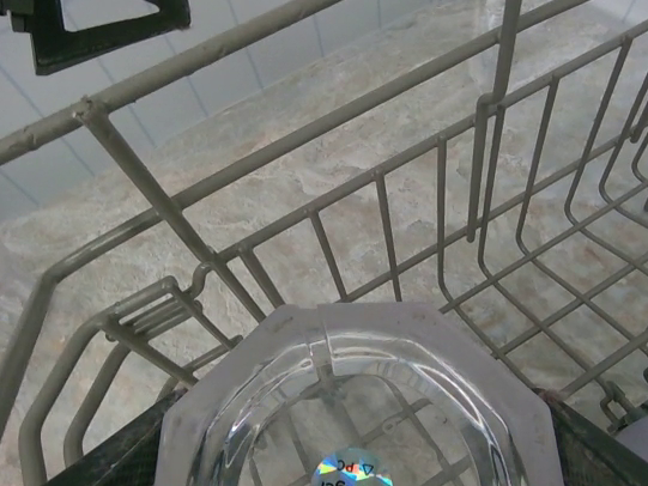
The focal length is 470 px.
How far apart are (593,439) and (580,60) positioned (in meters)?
0.176

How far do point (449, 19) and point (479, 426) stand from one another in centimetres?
50.3

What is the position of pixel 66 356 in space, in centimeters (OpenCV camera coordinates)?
(-8.7, 3.8, 16.2)

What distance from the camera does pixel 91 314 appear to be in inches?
14.43

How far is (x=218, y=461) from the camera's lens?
0.287 ft

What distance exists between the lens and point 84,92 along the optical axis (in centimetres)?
45.6

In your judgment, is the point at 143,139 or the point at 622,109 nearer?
the point at 622,109

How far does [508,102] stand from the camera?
0.185 metres

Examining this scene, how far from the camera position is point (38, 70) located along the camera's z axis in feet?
0.730

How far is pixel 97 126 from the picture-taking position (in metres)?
0.102

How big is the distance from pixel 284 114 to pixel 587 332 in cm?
32.2

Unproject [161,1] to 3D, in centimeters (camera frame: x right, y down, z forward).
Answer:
(-8.3, -12.4, 24.4)

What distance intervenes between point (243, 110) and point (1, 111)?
213 millimetres

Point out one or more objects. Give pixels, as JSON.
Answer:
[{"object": "clear glass", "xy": [351, 430]}]

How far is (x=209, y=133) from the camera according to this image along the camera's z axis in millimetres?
460

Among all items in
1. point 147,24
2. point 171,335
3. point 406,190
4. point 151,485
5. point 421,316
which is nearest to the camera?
point 151,485

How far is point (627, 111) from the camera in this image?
0.379 meters

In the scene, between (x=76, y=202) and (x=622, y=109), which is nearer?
(x=622, y=109)
